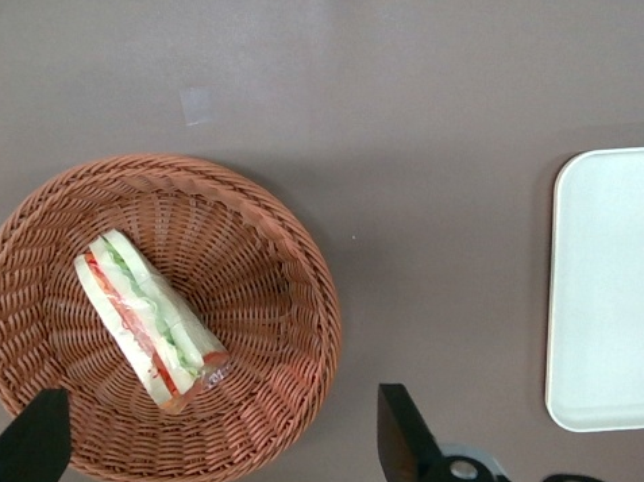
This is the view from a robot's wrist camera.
Input: Given the sandwich at 149,323 and the reddish-brown woven basket at 270,262, which one is closer to the end-effector's fingertips?
Output: sandwich
Input: Pretend the robot grabs the reddish-brown woven basket at 270,262 and brings it to the cream tray at 619,289. Does the gripper carry it left or right in the frame?
Output: right
